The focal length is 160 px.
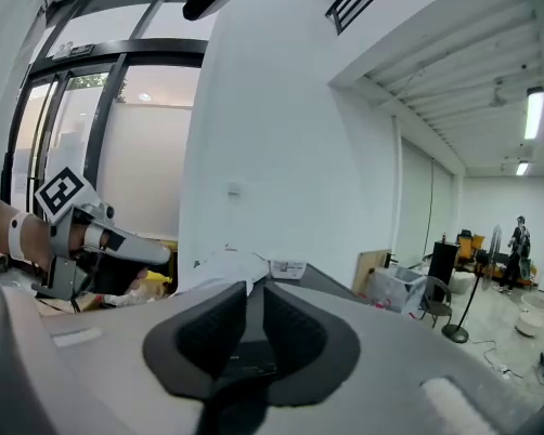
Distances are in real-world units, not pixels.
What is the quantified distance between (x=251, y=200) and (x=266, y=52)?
1356mm

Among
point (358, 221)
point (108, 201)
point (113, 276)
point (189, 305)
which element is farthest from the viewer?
point (358, 221)

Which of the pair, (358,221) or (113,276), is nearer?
(113,276)

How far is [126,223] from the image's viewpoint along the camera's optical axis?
113.7 cm

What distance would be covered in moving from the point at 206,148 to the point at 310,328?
1.200 metres

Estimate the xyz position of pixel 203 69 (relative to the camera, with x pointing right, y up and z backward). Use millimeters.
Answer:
(-512, 1163, -932)

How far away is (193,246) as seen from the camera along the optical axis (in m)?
1.099

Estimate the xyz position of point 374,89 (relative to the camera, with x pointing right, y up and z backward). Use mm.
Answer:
(1220, 1424, -1436)

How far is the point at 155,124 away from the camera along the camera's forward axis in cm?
109.4

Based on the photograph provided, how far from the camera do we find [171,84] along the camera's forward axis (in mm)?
1083

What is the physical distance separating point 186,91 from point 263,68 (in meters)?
0.732

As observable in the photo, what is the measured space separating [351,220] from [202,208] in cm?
136.0

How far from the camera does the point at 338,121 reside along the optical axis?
4.562 feet

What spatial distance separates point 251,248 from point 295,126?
1.047 metres

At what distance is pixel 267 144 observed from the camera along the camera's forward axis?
3.862ft

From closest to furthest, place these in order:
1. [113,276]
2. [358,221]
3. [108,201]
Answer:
1. [113,276]
2. [108,201]
3. [358,221]

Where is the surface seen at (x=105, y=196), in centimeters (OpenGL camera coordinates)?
(-147.6, 16.4, -103.6)

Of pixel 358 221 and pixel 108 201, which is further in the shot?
pixel 358 221

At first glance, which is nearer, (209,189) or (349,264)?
(209,189)

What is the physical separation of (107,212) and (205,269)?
1.389 ft

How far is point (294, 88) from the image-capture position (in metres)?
1.197

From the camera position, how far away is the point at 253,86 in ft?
3.543

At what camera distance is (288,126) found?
1.219m
